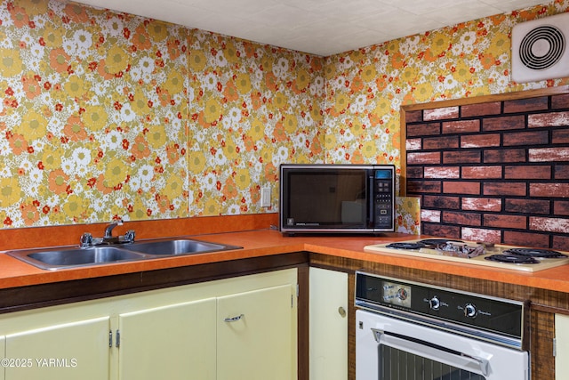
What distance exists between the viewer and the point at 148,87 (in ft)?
8.07

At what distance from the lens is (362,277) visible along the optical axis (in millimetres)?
2111

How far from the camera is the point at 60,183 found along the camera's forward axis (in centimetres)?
219

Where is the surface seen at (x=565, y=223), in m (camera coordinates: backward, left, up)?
(-2.14, -1.22, -0.15)

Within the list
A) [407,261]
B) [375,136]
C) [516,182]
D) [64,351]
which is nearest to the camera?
[64,351]

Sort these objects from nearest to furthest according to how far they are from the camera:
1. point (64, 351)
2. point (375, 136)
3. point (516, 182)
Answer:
1. point (64, 351)
2. point (516, 182)
3. point (375, 136)

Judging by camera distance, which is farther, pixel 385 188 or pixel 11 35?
pixel 385 188

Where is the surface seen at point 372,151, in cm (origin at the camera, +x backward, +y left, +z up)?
(-294, -52, 23)

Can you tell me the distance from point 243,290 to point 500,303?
1.02m

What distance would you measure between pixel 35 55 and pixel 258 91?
1.21 m

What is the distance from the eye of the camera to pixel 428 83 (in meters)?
2.65

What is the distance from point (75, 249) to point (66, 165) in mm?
382

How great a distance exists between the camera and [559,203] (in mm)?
2160

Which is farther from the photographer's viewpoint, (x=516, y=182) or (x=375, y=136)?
(x=375, y=136)

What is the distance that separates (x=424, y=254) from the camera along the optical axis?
196 cm

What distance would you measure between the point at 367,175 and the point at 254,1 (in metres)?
1.01

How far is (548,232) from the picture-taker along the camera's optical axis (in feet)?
7.22

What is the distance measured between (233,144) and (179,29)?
2.20 ft

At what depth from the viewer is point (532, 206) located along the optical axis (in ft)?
7.36

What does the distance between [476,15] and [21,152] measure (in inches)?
85.4

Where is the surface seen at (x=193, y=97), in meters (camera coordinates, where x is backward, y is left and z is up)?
(-2.62, 0.48, 0.49)

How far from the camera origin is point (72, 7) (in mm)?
2219

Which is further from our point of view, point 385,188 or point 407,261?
point 385,188
